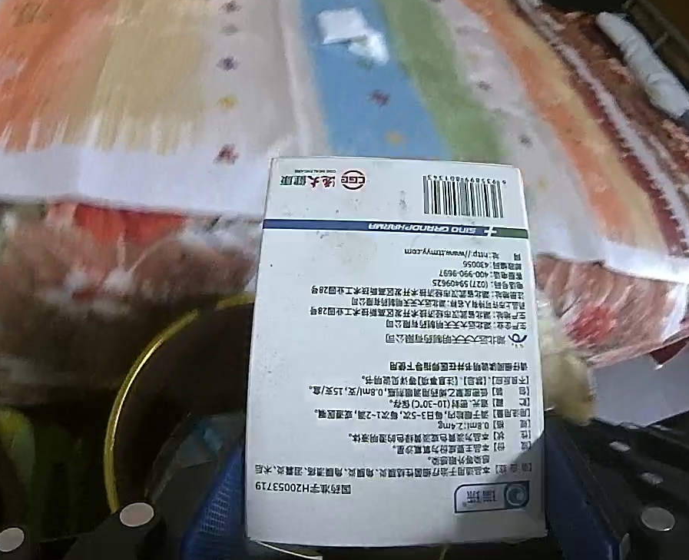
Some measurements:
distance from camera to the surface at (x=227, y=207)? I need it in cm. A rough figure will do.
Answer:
29
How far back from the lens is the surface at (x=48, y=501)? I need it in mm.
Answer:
422
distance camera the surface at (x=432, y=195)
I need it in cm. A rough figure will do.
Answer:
12
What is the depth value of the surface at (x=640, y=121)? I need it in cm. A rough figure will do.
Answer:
79
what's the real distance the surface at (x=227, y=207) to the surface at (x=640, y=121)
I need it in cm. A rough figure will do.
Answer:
89
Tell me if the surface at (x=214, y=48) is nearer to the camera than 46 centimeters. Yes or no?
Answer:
yes
